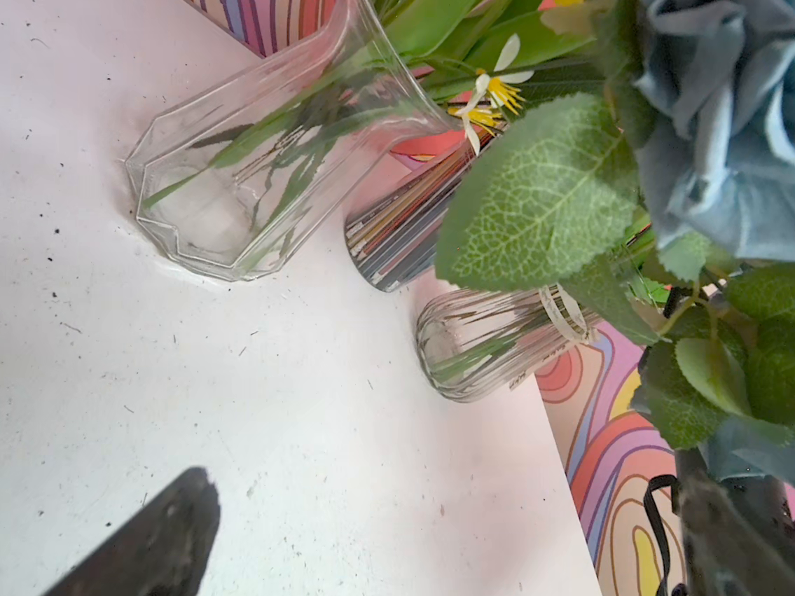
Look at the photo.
left shift needed to align gripper with the vase at x=252, y=159? Reply YES or NO.
Answer: YES
How much farther forward along the gripper's axis is the vase at x=252, y=159 than the fingertips?
Answer: 18.2 cm
